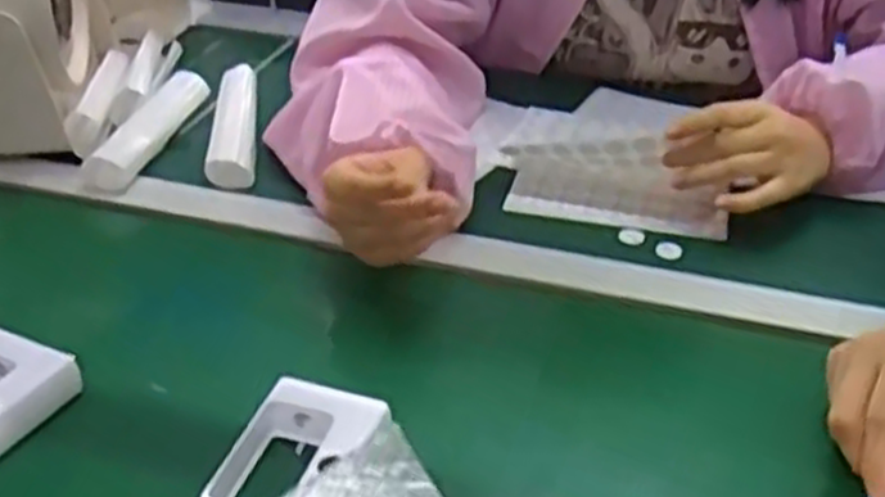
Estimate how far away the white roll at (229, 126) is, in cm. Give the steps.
Edge pixels: (234, 66), (230, 189)
True size ~ 10.3 cm
Size in pixels = sqrt((234 - 230)**2 + (189 - 66)**2) = 123 px
Focal length ~ 1000 px
Distance from the camera = focal length * true size / size in pixels = 1000 * 10.3 / 123 = 83.7 cm
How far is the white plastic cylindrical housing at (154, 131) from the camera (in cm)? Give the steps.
Edge pixels: (92, 186), (203, 79)
True size ~ 12.8 cm
Size in pixels = sqrt((203 - 92)**2 + (186 - 79)**2) = 154 px
Distance from the camera = focal length * true size / size in pixels = 1000 * 12.8 / 154 = 83.1 cm
